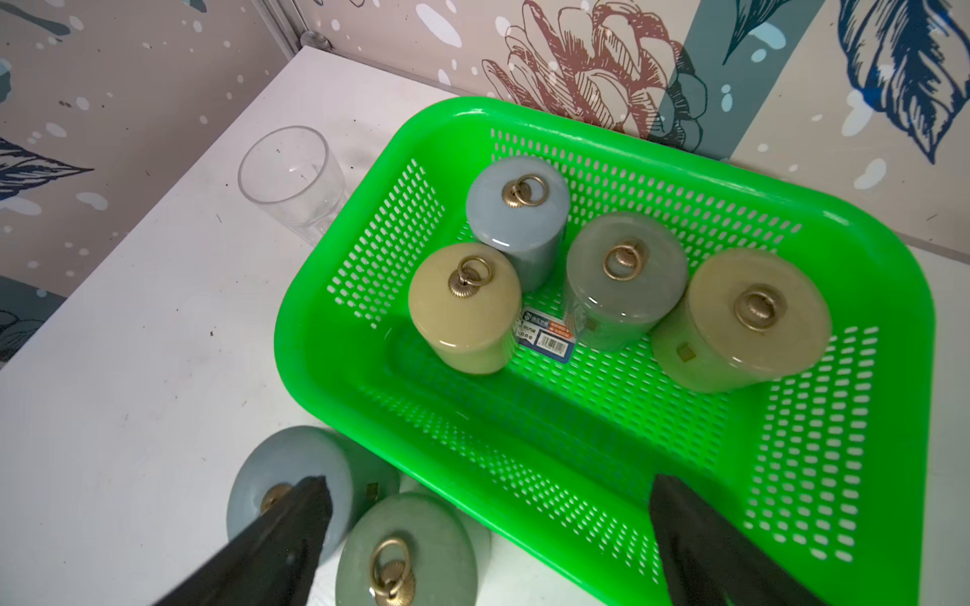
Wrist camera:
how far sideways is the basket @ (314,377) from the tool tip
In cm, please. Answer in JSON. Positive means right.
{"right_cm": -11.2}
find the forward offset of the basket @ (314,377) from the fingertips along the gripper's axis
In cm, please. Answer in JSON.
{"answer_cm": 11.3}
